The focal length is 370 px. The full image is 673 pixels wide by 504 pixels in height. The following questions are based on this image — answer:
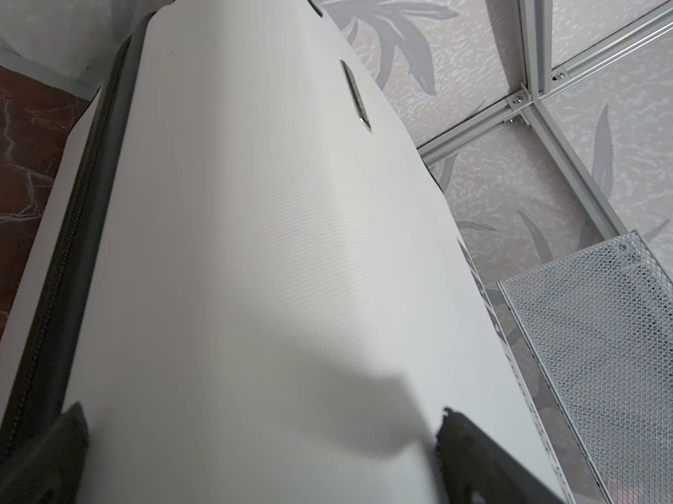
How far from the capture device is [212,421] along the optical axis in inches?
3.20

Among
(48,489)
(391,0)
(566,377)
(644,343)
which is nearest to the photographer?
(48,489)

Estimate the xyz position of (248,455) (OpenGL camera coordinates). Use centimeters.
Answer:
(-1.9, -4.0, -8.0)

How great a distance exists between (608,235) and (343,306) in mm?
709

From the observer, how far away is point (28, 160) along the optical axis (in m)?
0.24

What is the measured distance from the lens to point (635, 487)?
25.69 inches

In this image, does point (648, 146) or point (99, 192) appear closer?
point (99, 192)

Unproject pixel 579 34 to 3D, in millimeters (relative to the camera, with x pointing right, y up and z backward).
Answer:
(368, 321, -645)

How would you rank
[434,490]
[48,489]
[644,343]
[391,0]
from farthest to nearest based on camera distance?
[644,343]
[391,0]
[434,490]
[48,489]

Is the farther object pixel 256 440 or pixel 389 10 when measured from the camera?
pixel 389 10

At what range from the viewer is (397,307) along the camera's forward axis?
123 millimetres

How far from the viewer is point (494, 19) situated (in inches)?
20.88

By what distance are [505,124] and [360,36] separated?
411 mm

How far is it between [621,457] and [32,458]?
79.1cm

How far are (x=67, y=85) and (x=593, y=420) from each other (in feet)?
2.73

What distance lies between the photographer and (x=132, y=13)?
11.65 inches

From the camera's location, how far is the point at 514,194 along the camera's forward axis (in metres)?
0.75

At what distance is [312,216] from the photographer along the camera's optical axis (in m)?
0.11

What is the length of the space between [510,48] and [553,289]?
36.1 cm

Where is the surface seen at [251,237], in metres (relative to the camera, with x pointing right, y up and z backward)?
(-0.024, 0.004, -0.099)

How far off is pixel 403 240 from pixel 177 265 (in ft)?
0.30

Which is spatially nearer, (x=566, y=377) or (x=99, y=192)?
(x=99, y=192)

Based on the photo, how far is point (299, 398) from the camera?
0.285 ft
